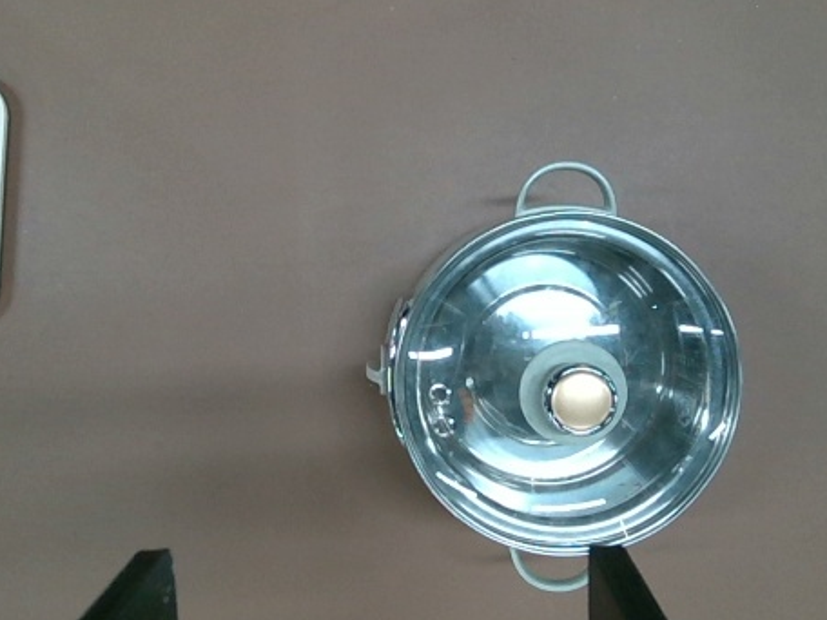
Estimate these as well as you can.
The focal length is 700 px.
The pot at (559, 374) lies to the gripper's right.
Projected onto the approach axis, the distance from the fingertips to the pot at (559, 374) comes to 10.8 in.
